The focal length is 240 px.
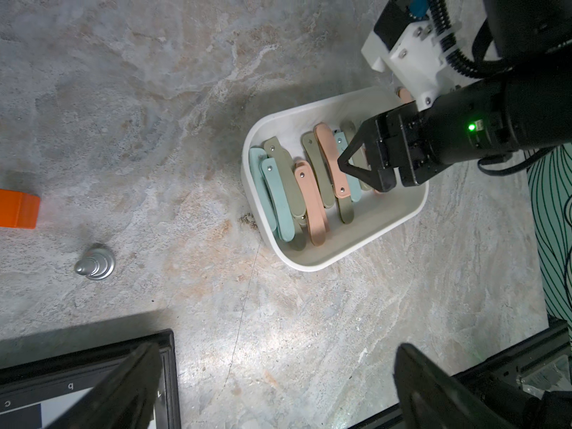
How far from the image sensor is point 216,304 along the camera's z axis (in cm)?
27.4

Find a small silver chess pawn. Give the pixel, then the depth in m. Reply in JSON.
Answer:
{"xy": [95, 262], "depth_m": 0.204}

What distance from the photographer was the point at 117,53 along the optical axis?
25.5cm

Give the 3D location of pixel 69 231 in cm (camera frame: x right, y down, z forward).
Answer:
(-21.3, 1.5, 22.5)

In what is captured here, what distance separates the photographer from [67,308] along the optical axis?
0.219m

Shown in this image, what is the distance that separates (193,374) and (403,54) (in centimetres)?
37.2

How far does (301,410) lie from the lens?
0.305 meters

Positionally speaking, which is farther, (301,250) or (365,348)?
(365,348)

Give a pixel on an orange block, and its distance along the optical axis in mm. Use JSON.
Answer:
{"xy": [4, 207], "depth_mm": 186}

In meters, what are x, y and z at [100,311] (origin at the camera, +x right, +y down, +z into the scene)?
(-0.186, 0.091, 0.229)

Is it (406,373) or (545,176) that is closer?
(406,373)

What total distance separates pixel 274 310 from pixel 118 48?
33.2 cm

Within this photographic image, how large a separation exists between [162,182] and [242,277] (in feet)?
0.455

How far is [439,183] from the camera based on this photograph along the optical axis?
1.454 feet

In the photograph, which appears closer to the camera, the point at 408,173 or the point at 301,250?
the point at 408,173

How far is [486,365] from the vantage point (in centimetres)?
45.1

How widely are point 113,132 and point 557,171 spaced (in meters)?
0.841

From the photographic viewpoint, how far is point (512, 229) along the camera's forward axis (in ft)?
1.710

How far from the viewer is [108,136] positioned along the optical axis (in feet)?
0.805
